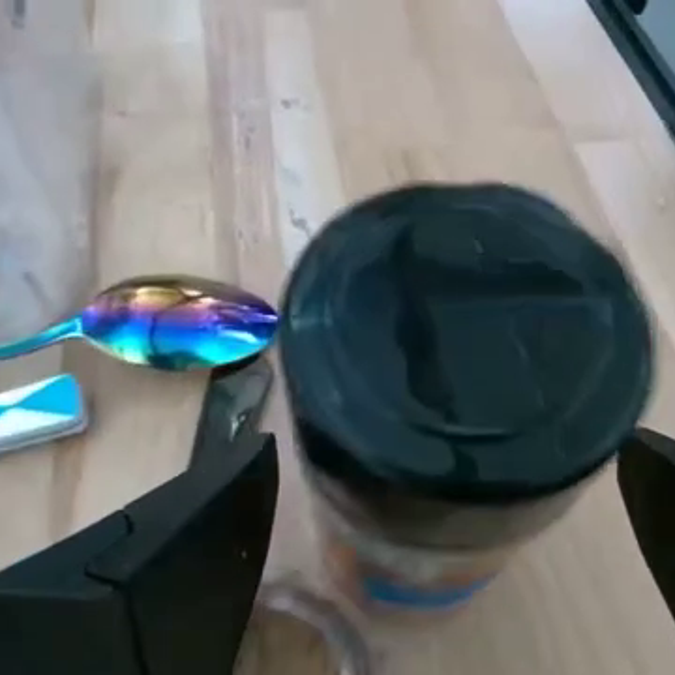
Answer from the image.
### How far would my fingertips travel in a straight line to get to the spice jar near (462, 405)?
4.2 centimetres.

